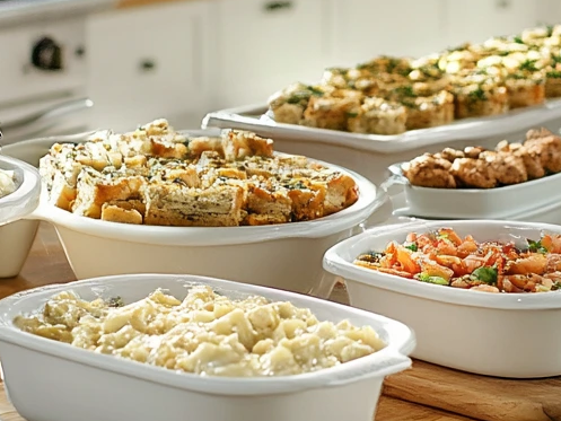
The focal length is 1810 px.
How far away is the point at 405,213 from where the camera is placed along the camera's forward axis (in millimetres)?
2211

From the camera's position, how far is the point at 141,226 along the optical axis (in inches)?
78.0

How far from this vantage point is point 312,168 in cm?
219

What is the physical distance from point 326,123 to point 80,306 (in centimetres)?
87

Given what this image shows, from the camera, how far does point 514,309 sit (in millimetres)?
1747

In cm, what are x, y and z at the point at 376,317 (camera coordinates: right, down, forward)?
(9, 10, 166)

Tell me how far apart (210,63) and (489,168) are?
8.54ft

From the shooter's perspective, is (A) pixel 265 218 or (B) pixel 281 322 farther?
(A) pixel 265 218

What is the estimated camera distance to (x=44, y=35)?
436cm

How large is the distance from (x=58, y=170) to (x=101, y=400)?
581 mm

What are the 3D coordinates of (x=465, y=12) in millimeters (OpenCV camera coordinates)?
(556, -597, 5448)

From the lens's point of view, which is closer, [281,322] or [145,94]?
[281,322]

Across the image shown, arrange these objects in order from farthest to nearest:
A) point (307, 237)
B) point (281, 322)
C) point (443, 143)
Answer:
point (443, 143)
point (307, 237)
point (281, 322)

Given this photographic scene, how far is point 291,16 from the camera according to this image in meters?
4.91

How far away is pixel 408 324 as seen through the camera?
184 centimetres

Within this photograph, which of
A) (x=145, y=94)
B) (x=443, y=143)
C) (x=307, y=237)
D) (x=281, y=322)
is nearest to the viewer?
(x=281, y=322)

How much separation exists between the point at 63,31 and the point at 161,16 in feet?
1.01

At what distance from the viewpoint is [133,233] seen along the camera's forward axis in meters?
1.97

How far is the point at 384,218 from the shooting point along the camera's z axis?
232 cm

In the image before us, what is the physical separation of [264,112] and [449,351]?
92 cm

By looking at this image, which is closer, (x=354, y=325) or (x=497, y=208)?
(x=354, y=325)

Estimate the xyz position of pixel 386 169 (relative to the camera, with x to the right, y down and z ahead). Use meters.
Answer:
(0.14, -0.05, 2.46)

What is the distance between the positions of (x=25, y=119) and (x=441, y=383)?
890 millimetres
